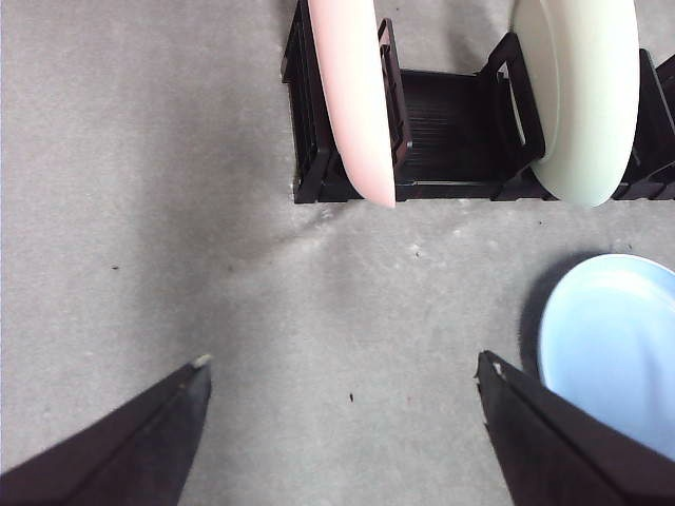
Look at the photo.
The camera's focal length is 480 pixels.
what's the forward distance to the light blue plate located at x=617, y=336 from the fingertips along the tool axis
24.5 cm
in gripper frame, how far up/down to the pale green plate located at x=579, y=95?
5.9 cm up
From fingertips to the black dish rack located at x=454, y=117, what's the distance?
34.8 cm
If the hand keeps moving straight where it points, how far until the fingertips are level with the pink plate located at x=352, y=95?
13.7 cm
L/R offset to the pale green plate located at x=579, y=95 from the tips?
13.4 cm to the right
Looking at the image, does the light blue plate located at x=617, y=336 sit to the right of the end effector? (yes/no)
Yes
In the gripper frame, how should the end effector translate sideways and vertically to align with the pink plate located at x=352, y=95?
0.2 cm to the right and 6.2 cm up
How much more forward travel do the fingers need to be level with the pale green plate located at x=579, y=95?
18.6 cm
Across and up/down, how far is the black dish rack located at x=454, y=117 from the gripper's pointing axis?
9.4 cm to the right and 3.6 cm up
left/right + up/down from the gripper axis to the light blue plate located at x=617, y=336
22.5 cm to the right and 13.3 cm down
